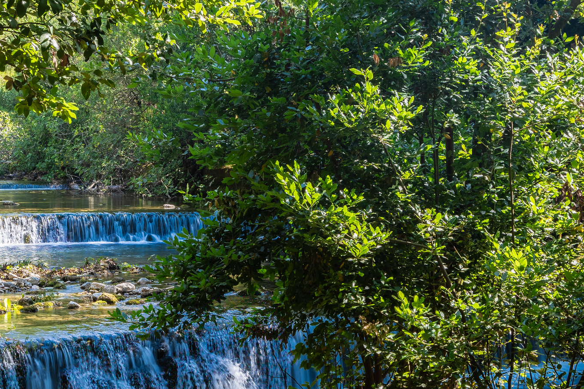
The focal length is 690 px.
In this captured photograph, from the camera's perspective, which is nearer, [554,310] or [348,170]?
[554,310]

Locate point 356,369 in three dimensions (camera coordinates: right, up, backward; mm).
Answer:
(457, -1250, -4913)

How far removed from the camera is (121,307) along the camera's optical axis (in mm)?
10785

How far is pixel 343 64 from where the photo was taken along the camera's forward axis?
15.6 ft

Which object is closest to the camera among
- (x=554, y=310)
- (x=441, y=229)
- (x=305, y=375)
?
(x=554, y=310)

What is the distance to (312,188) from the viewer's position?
12.9ft

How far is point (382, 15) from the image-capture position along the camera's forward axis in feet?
16.7

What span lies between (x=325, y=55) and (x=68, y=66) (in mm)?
1688

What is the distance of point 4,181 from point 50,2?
99.7 ft

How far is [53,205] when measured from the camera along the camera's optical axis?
21.6 m

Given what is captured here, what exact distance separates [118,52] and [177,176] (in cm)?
1791

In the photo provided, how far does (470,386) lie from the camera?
396cm

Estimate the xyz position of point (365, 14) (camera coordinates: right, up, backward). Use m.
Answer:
(0.54, 1.32, -5.13)

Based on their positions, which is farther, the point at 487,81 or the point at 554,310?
the point at 487,81

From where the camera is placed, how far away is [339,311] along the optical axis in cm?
442

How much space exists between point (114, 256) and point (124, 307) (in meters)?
5.31

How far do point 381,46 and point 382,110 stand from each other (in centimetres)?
95

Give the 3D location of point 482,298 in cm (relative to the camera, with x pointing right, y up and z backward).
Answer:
(107, -59, -387)

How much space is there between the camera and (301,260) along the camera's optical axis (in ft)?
14.6

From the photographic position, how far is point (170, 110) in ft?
59.3

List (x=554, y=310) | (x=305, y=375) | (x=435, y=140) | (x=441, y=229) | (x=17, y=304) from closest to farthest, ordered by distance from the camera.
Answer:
(x=554, y=310), (x=441, y=229), (x=435, y=140), (x=305, y=375), (x=17, y=304)

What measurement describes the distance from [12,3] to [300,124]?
1.91 metres
